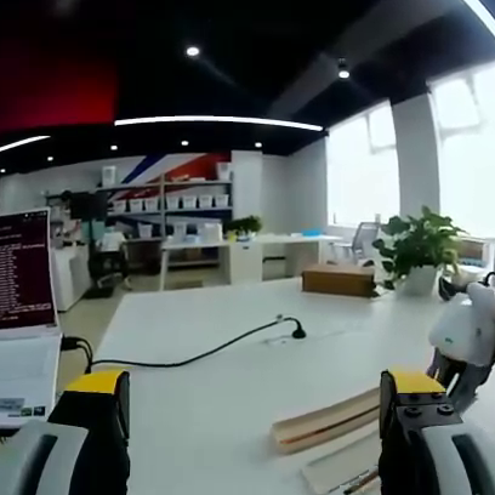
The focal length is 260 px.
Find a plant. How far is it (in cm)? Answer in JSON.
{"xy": [249, 225], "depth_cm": 342.3}
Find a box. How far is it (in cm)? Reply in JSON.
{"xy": [333, 279], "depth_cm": 96.9}
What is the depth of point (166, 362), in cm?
51.6
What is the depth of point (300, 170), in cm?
558.9
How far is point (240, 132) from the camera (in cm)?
520.7
